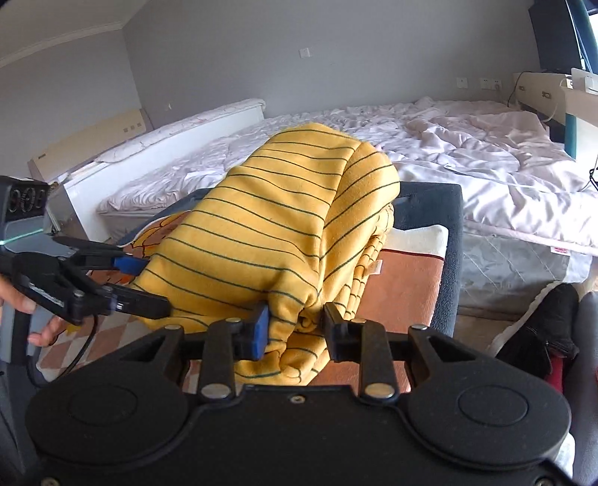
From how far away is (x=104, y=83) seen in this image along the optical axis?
2.443 m

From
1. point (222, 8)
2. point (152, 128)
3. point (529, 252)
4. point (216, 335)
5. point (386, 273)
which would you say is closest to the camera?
point (216, 335)

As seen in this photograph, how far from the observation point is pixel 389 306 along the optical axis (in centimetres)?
17.4

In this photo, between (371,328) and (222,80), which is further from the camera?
(222,80)

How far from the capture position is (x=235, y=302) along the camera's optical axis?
15.2 centimetres

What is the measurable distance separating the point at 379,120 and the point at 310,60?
991 millimetres

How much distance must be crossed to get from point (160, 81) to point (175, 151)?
73.49 inches

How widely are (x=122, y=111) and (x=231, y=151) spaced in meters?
2.703

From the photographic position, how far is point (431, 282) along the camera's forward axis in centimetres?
18.2

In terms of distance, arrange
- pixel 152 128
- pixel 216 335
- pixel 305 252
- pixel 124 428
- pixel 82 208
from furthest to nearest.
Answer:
pixel 152 128
pixel 82 208
pixel 305 252
pixel 216 335
pixel 124 428

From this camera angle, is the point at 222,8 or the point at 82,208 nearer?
the point at 82,208

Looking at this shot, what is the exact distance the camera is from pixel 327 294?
0.144m

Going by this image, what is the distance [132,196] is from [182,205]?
614mm

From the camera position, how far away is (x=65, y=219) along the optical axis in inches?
83.13

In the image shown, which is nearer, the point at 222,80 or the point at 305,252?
the point at 305,252

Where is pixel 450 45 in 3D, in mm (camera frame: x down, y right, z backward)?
(-1311, 1040, -1282)

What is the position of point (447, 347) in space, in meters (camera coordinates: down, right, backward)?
(0.032, 0.047, -0.070)

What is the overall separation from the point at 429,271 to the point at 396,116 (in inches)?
55.37

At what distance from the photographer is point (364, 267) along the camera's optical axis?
0.167 m

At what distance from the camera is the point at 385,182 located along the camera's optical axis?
6.85 inches

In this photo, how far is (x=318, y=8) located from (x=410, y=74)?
2.865 feet

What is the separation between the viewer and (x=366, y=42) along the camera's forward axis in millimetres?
1579

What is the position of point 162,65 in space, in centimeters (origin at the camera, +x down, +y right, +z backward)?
(-204.9, -155.3, -246.5)
